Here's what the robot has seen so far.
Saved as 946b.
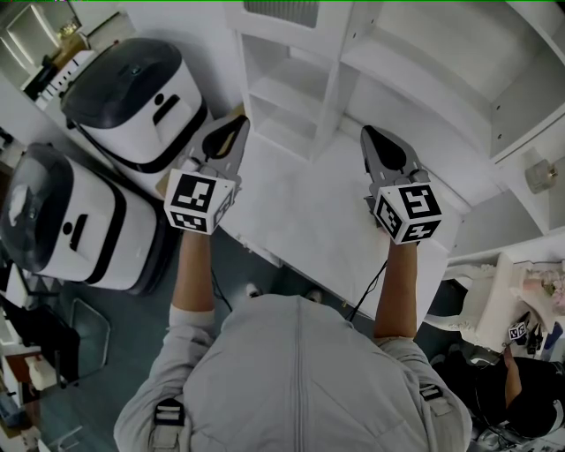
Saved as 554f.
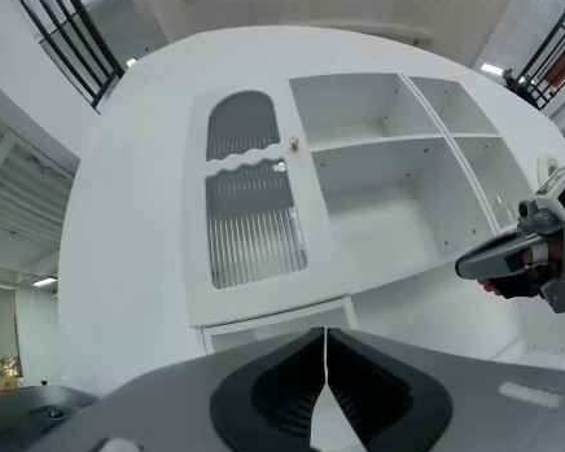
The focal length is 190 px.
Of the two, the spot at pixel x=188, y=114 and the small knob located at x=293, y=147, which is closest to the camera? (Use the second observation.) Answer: The small knob located at x=293, y=147
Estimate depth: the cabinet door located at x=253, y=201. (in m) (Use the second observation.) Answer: 0.391 meters
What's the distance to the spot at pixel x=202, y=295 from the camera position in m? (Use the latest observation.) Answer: 0.341 meters
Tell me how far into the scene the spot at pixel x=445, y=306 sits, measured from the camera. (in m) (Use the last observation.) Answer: 0.453 meters
